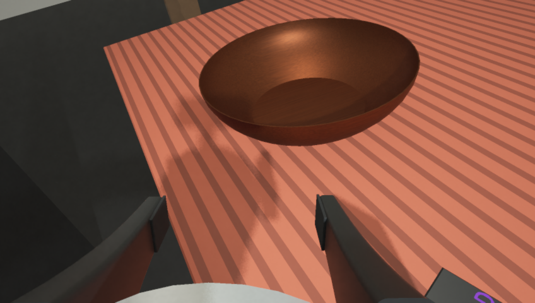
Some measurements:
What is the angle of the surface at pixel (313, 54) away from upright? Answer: 45 deg
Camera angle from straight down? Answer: 48 deg
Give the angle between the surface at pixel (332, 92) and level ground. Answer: 0 deg
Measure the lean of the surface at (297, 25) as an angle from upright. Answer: 9 deg
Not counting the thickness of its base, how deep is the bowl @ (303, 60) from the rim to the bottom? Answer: 6.7 centimetres
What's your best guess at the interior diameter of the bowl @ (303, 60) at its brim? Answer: 25.2 centimetres
